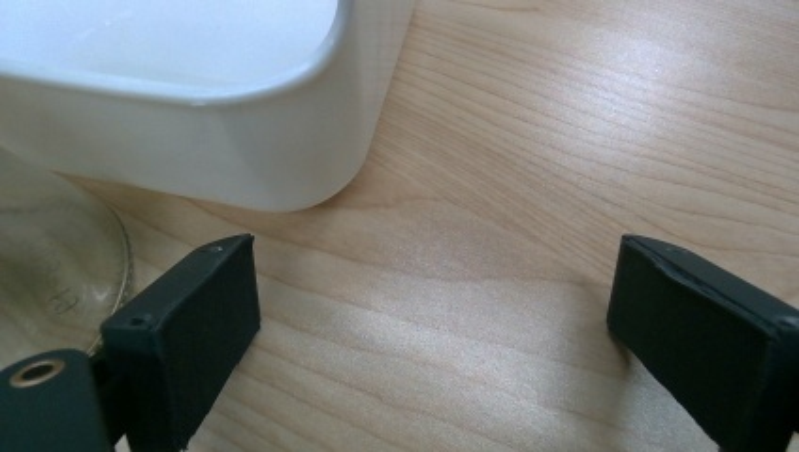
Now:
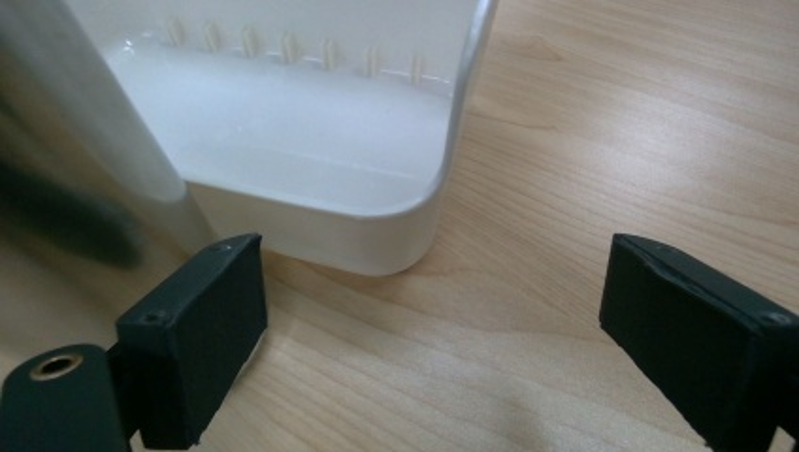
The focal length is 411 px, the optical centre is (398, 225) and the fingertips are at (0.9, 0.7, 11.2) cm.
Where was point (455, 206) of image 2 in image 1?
[403, 114]
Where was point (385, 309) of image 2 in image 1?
[303, 259]
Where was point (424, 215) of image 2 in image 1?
[332, 106]
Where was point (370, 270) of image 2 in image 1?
[276, 204]
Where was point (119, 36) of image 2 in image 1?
out of view
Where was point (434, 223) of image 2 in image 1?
[364, 131]
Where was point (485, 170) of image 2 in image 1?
[444, 66]
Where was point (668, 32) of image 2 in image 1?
out of view
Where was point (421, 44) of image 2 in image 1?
out of view
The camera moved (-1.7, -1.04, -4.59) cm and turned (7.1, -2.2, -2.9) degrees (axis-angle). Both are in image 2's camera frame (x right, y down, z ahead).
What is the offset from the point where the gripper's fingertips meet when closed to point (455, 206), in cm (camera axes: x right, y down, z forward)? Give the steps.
In image 1: (403, 114)
Lens distortion: small
Without the rotation = (403, 114) rotated by (-7.1, 2.2, 2.9) degrees = (423, 168)
Shift in y = 168 - 206 = -38 px
Pixels from centre = 168 - 225 = -57 px
Depth = (focal length * move down - pixels from centre * move ahead) / shift = (411 * (-1.04) - (-57) * (-4.59)) / (-38) = (-427.44 - 261.63) / (-38) = -689.07 / (-38) = 18.1 cm
Right of the camera = (x - centre x) * depth / focal length = (455 - 398) * 18.1 / 411 = 2.5 cm
Down from the camera = (y - centre y) * depth / focal length = (206 - 225) * 18.1 / 411 = -0.8 cm
From the fingertips = (right, down, depth) - fingertips = (2.5, -0.8, 18.1) - (0.9, 0.7, 11.2) = (1.6, -1.5, 6.9) cm
If I closed now, would that point be between the fingertips? no
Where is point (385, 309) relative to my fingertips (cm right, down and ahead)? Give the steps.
In image 1: (303, 259)
Lens distortion: small
Without the rotation = (303, 259) rotated by (-7.1, 2.2, 2.9) degrees = (315, 306)
Shift in x = 315 - 385 = -70 px
Pixels from centre = 315 - 398 = -83 px
Depth = (focal length * move right - pixels from centre * move ahead) / shift = (411 * (-1.7) - (-83) * (-4.59)) / (-70) = (-698.7 - 380.97) / (-70) = -1079.67 / (-70) = 15.4 cm
Right of the camera = (x - centre x) * depth / focal length = (385 - 398) * 15.4 / 411 = -0.5 cm
Down from the camera = (y - centre y) * depth / focal length = (309 - 225) * 15.4 / 411 = 3.1 cm
From the fingertips = (right, down, depth) - fingertips = (-0.5, 3.1, 15.4) - (0.9, 0.7, 11.2) = (-1.4, 2.4, 4.2) cm
If I closed now, would that point be between the fingertips? no
